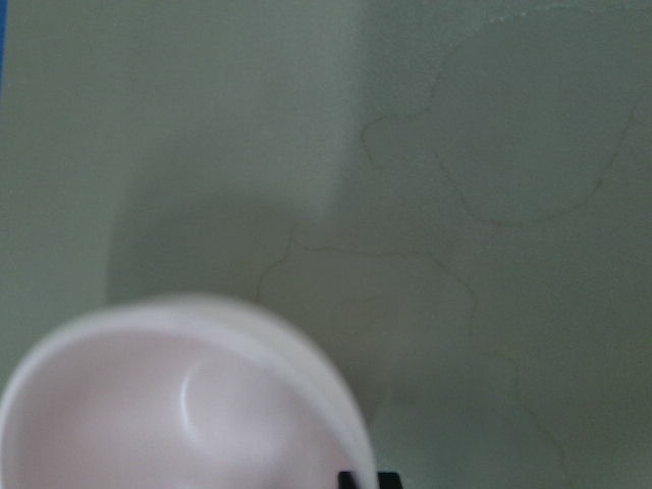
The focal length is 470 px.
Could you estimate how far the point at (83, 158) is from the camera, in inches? 7.3 in
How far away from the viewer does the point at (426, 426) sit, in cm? 17.5 cm
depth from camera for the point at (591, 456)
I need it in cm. 16.5 cm
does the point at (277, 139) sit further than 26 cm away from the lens nope
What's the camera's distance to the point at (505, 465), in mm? 171 mm
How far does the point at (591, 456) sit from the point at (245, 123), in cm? 17.1 cm
